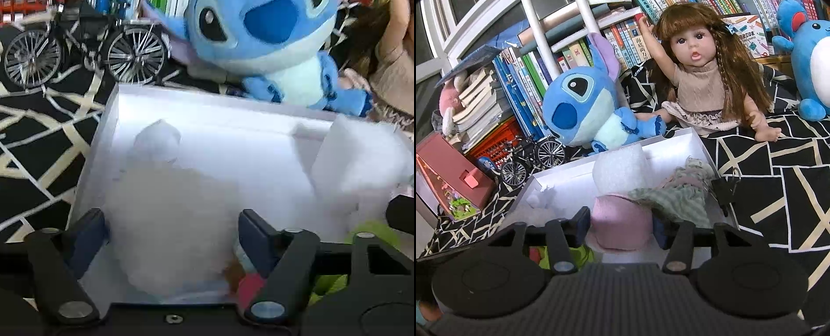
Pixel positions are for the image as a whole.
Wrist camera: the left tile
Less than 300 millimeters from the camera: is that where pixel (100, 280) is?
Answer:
yes
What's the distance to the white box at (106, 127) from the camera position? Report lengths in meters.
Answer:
approximately 0.221 meters
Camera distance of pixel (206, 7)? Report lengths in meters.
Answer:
approximately 0.258 meters
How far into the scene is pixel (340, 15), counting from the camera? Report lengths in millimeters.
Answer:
approximately 354 millimeters
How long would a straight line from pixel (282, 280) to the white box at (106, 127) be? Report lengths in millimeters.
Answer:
approximately 180 millimeters
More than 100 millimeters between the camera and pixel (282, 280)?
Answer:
no
